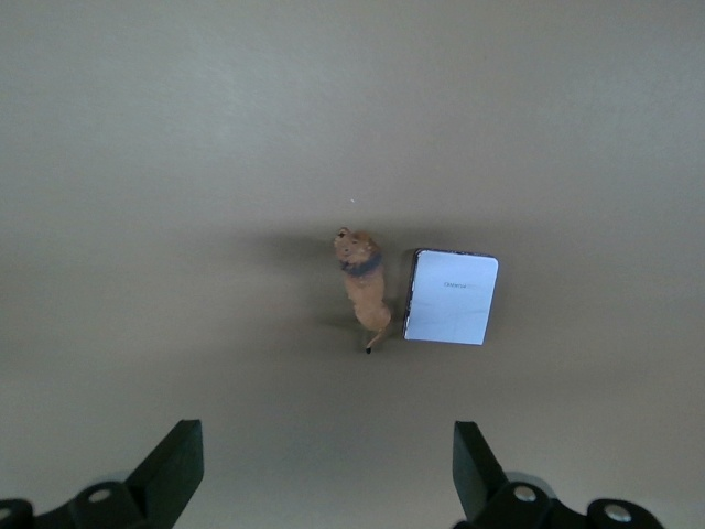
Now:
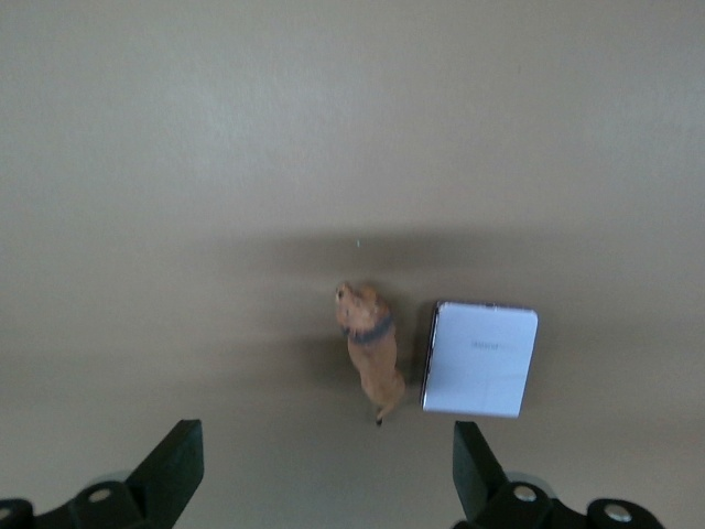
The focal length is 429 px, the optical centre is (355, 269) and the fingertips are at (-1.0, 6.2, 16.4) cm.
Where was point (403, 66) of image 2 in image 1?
[391, 53]
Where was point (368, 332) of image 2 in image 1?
[363, 263]
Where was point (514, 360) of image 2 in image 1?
[479, 298]
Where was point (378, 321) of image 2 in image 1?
[371, 256]
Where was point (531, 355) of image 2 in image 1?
[492, 293]
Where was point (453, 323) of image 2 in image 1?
[429, 267]
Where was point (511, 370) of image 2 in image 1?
[476, 306]
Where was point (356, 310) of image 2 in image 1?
[354, 247]
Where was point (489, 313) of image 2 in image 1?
[459, 258]
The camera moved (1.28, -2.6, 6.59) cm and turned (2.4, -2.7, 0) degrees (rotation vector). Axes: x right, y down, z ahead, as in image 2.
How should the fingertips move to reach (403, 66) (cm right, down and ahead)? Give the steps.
Same point in image 1: (391, 53)
Lens distortion: small
Without the rotation = (391, 53) rotated by (-2.4, 2.7, 0) degrees = (411, 74)
Disparity in x = 411 - 403 = 8 px, too small to triangulate
Depth ≈ 28.1 cm
Right of the camera = (x - centre x) · depth / focal length = (403 - 355) · 28.1 / 429 = 3.1 cm
Down from the camera = (y - centre y) · depth / focal length = (66 - 269) · 28.1 / 429 = -13.3 cm
From the fingertips = (right, down, depth) - fingertips = (3.1, -13.3, 28.1) - (-1.0, 6.2, 16.4) = (4.1, -19.5, 11.7) cm
Between the fingers? no
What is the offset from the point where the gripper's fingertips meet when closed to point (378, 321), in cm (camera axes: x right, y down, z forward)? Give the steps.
Same point in image 1: (371, 256)
Lens distortion: small
Without the rotation = (371, 256) rotated by (-2.4, 2.7, 0) degrees = (391, 274)
Disparity in y = 274 - 321 = -47 px
Pixels from centre = 274 - 269 = 5 px
Depth = (focal length · move down - pixels from centre · move ahead) / disparity = (429 · (-2.6) - 5 · 6.59) / (-47) = (-1115.4 - 32.95) / (-47) = -1148.35 / (-47) = 24.4 cm
Right of the camera = (x - centre x) · depth / focal length = (378 - 355) · 24.4 / 429 = 1.3 cm
Down from the camera = (y - centre y) · depth / focal length = (321 - 269) · 24.4 / 429 = 3.0 cm
From the fingertips = (right, down, depth) - fingertips = (1.3, 3.0, 24.4) - (-1.0, 6.2, 16.4) = (2.3, -3.2, 8.0) cm
Between the fingers? no
